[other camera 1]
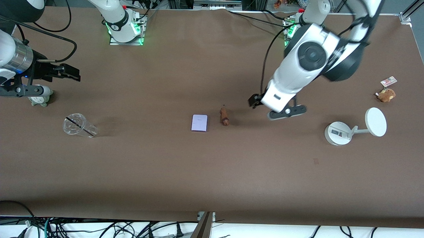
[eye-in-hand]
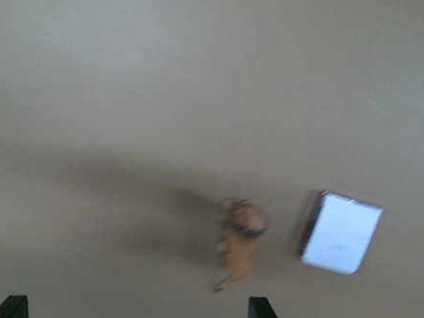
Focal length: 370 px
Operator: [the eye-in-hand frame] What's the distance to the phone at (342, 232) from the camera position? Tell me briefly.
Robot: About 43.8 cm.
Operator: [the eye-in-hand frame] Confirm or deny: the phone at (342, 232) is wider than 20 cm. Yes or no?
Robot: No
